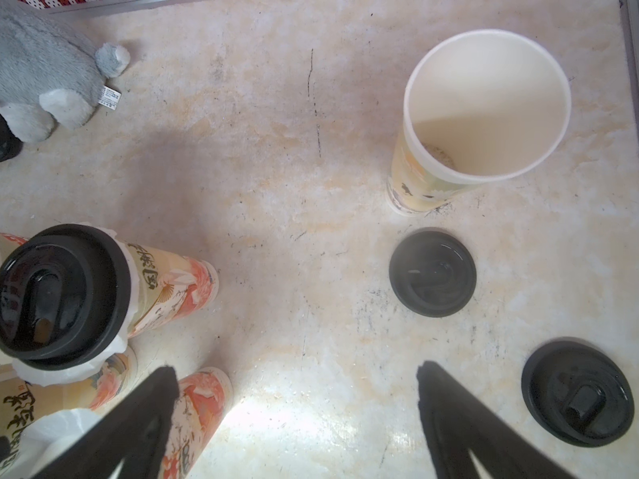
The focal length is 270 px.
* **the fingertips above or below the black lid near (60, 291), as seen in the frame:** below
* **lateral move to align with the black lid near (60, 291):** left by 0.15 metres
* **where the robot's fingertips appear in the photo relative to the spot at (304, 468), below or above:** above
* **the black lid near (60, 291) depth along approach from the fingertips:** 0.07 metres
